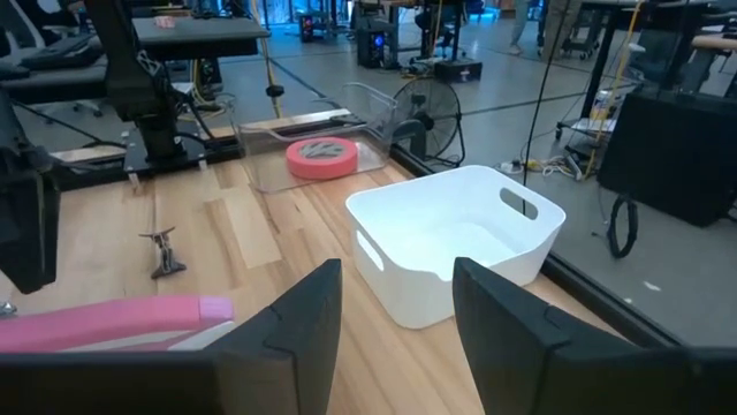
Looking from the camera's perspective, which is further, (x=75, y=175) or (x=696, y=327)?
(x=696, y=327)

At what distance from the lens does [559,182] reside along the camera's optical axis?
2.35 m

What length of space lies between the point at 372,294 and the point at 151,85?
0.45 metres

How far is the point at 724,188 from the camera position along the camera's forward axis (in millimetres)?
1789

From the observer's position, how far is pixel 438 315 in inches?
13.70

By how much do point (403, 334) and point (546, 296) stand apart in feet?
0.52

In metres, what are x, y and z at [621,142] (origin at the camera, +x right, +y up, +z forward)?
(1.470, 0.388, 2.131)

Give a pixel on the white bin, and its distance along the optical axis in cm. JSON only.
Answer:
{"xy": [454, 235], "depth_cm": 47.3}

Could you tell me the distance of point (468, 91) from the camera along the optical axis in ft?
13.39

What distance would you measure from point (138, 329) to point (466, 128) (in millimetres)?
3133

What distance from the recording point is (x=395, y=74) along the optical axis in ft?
15.36

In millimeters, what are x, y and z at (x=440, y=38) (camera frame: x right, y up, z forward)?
(937, 2149, 4675)

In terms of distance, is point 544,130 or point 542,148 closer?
point 542,148

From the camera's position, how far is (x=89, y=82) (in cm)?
97.4

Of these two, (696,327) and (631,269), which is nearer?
(696,327)

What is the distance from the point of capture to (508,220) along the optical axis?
0.44 metres

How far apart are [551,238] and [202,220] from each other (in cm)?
42.9

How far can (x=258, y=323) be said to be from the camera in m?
0.07
